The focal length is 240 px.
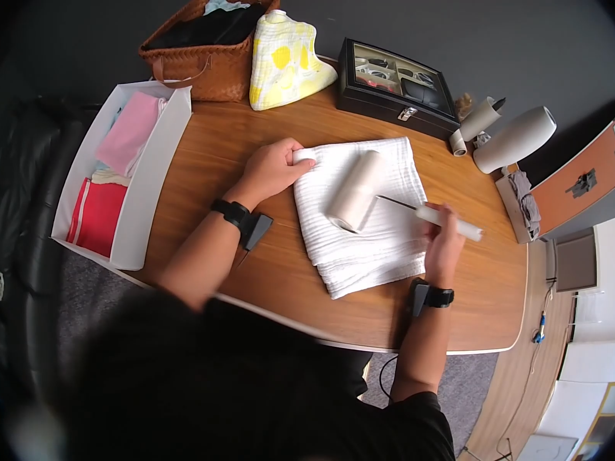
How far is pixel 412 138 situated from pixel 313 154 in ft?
0.957

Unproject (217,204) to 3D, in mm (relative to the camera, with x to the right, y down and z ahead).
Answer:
(-152, -44, 377)

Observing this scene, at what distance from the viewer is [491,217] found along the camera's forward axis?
531 millimetres

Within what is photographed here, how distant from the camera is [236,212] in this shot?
36.9 centimetres

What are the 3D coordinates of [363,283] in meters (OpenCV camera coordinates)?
(0.107, 0.102, 0.437)

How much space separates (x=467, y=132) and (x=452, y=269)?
17.73 inches

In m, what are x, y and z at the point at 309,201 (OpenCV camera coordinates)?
(0.003, -0.051, 0.423)

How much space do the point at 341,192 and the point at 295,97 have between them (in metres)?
0.267

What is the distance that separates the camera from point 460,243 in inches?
13.30

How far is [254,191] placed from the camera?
1.262 ft

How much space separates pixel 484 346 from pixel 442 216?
430 millimetres

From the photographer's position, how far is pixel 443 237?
0.340 metres

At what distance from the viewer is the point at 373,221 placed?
0.420 m

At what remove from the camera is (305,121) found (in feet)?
1.621

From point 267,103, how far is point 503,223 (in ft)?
2.411

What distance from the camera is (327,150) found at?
441 mm

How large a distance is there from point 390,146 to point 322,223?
0.229 m

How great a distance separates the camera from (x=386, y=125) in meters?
0.531
